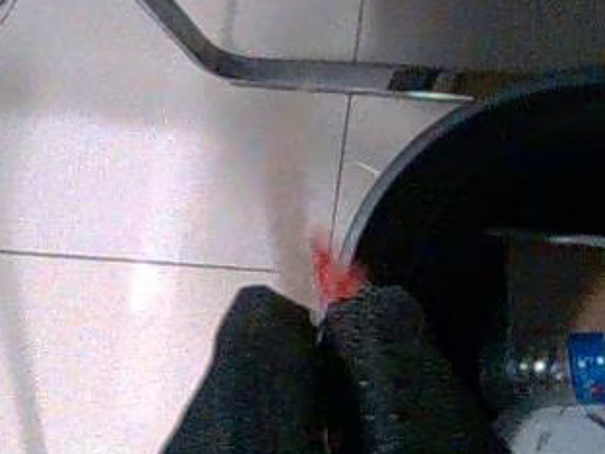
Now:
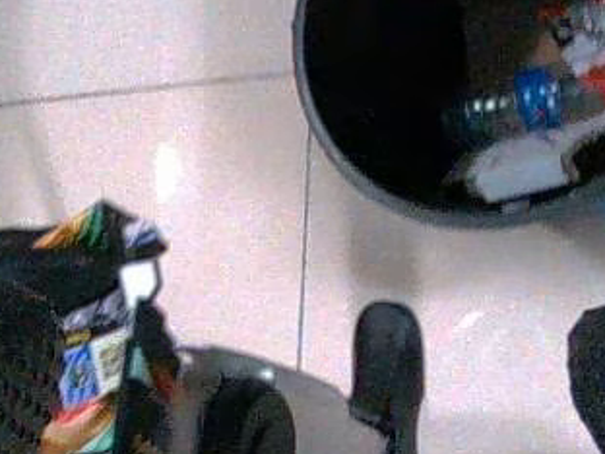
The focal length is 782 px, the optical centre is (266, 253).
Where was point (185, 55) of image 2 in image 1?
[179, 231]
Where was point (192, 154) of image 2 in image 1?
[179, 345]
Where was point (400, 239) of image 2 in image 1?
out of view
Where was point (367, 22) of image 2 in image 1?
[405, 268]
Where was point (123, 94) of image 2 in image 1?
[110, 264]
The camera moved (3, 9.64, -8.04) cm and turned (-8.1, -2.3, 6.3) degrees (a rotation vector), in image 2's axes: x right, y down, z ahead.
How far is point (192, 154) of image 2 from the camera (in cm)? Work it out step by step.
Same point in image 1: (179, 345)
Lens distortion: small
Without the rotation = (179, 345) rotated by (8.1, 2.3, -6.3) degrees = (216, 241)
Parallax in y = 241 − 154 = 87 px
Pixels from centre = 241 − 253 = -12 px
Depth = (focal length × move down − pixels from centre × move ahead) ÷ parallax = (782 × 9.64 − (-12) × (-8.04)) ÷ 87 = (7538.48 − 96.48) ÷ 87 = 7442 ÷ 87 = 85.5 cm
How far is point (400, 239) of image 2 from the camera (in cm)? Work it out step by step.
Same point in image 1: out of view, so can't triangulate
Estimated depth ≈ 72.3 cm
